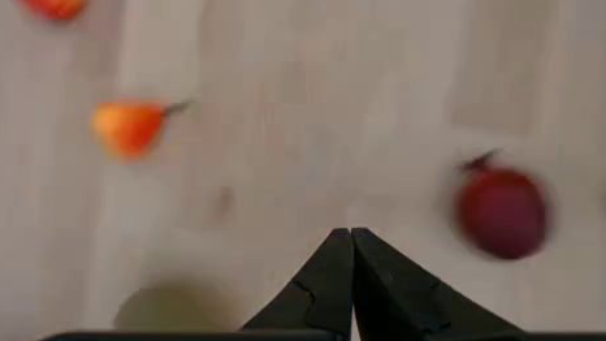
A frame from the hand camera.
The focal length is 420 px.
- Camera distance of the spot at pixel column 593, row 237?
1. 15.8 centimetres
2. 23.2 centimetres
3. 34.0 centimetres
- 2. 23.2 centimetres
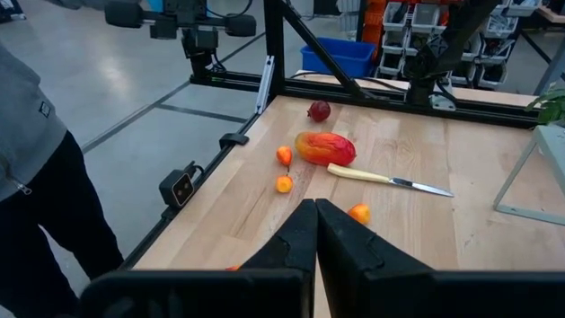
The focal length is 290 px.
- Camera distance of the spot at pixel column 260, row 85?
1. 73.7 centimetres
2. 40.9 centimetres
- 1. 73.7 centimetres
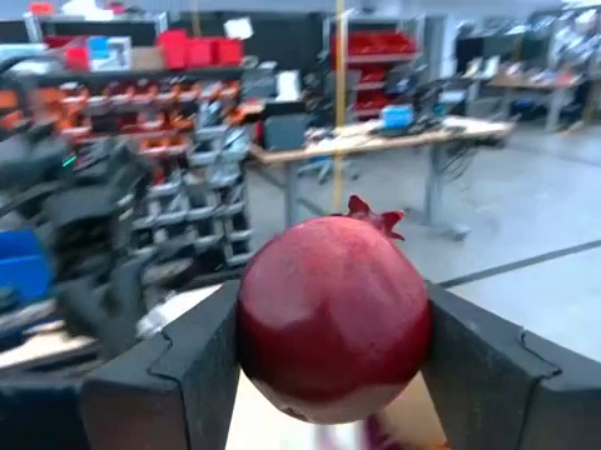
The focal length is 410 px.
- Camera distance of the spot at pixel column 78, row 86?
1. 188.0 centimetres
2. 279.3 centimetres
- 1. 188.0 centimetres
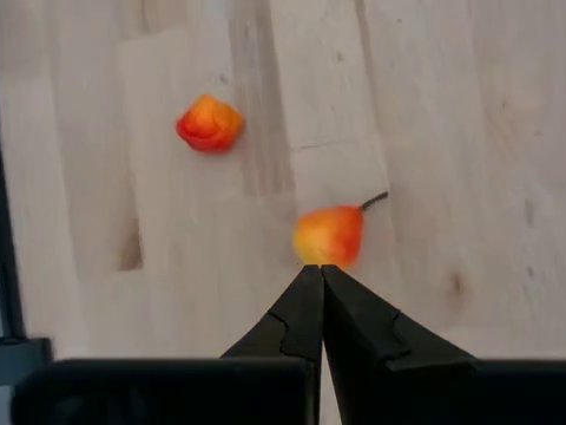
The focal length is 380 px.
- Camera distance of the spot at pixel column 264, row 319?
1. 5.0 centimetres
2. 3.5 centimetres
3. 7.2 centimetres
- 3. 7.2 centimetres
